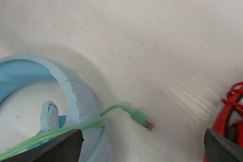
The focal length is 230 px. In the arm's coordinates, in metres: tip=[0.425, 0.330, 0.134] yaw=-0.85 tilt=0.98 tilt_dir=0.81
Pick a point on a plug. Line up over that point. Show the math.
Plug: at (146, 123)
Where the gripper would land: (159, 133)
Error right in the image ≈ -0.014 m
Error up in the image ≈ 0.011 m
Image right, in the arm's axes = (cos(yaw), sin(yaw)) = (cos(-0.85), sin(-0.85)) = (0.660, -0.751)
Image up, in the arm's axes = (-sin(yaw), cos(yaw)) = (0.751, 0.660)
Move = error right × image right + error up × image up = -0.014 × (0.660, -0.751) + 0.011 × (0.751, 0.660) = (-0.001, 0.018) m
Target = tip + move = (0.425, 0.330) + (-0.001, 0.018) = (0.424, 0.348) m
Distance to move = √((-0.001)² + 0.018²) = 0.018 m
Lined up to begin with (within 0.02 m)? 0.018 < 0.02, so yes
